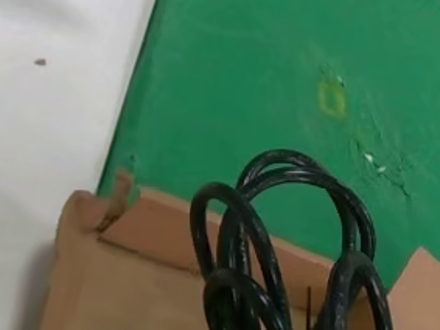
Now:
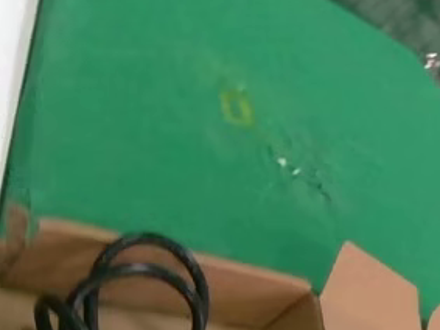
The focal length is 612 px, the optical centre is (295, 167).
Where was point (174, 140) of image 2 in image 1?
[269, 125]
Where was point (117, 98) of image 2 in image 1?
[221, 78]
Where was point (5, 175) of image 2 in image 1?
[113, 138]
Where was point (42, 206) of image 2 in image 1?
[143, 175]
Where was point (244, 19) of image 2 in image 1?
[353, 11]
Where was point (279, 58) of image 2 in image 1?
[381, 54]
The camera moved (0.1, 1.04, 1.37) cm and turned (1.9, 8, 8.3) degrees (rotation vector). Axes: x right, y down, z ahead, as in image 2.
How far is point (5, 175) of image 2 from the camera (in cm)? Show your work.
Match in image 1: (113, 138)
Lens distortion: small
With the camera's turn undone = (113, 138) rotated by (-1.9, -8, -8.3) degrees = (15, 192)
Disparity in y = 192 − 175 = 17 px
Pixels from centre = 192 − 167 = 25 px
Depth = (focal length × move down − pixels from centre × move ahead) / disparity = (612 × 1.04 − 25 × 1.37) / 17 = (636.48 − 34.25) / 17 = 602.23 / 17 = 35.4 cm
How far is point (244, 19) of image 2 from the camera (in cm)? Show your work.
Match in image 1: (353, 11)
Lens distortion: small
With the camera's turn undone = (353, 11) rotated by (-1.9, -8, -8.3) degrees = (246, 32)
Disparity in y = 32 − 19 = 13 px
Pixels from centre = 32 − 167 = -135 px
Depth = (focal length × move down − pixels from centre × move ahead) / disparity = (612 × 1.04 − (-135) × 1.37) / 13 = (636.48 − (-184.95)) / 13 = 821.43 / 13 = 63.2 cm
